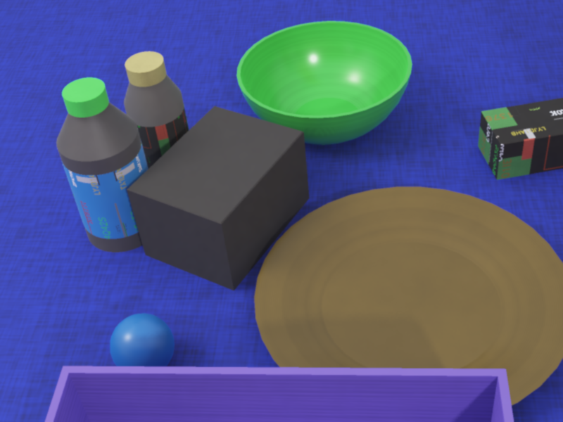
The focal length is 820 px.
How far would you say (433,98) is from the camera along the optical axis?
2.493 ft

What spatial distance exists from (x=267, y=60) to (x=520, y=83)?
0.775ft

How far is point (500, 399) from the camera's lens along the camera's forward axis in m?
0.423

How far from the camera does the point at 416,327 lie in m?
0.561

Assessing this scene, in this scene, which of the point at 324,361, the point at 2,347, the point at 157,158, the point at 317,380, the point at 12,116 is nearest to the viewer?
the point at 317,380

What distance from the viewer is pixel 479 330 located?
554 millimetres

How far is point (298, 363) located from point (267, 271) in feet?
0.274

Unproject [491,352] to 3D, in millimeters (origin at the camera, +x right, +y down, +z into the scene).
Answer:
(137, 93, 538)

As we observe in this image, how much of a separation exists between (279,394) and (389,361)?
11.3 centimetres

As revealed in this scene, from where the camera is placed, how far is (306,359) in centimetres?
53.7

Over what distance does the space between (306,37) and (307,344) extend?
0.333m

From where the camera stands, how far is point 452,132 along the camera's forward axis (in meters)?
0.720

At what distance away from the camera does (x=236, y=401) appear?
463 mm

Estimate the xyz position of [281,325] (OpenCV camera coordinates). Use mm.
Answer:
(0, 78, 558)

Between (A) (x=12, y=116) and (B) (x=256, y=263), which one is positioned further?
(A) (x=12, y=116)

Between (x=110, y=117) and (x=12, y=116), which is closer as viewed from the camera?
(x=110, y=117)

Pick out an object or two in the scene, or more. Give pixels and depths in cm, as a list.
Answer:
- bottle (154, 105): 64.2 cm
- bowl (326, 79): 77.6 cm
- ball (142, 342): 52.8 cm

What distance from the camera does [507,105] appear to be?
2.435 ft
